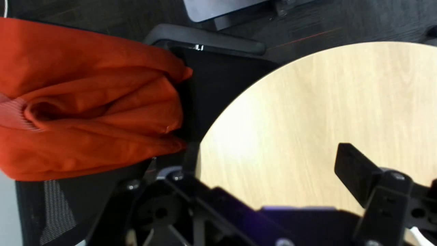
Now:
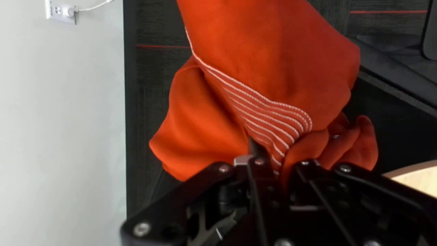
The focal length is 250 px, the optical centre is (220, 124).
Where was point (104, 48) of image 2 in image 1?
out of view
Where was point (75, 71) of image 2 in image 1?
out of view
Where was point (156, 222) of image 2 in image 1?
on the gripper
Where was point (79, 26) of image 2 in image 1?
out of view
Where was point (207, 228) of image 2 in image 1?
on the gripper
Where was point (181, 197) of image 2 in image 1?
on the gripper
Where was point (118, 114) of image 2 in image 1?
hidden
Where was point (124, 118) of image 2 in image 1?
hidden
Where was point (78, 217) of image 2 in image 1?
out of view
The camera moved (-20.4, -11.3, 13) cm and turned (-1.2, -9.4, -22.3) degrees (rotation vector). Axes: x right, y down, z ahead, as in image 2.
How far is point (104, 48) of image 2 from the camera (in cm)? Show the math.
Match in image 1: out of view, so can't triangulate
Depth ≈ 117.9 cm
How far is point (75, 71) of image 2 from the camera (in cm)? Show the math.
Match in image 1: out of view, so can't triangulate
Depth ≈ 104.6 cm
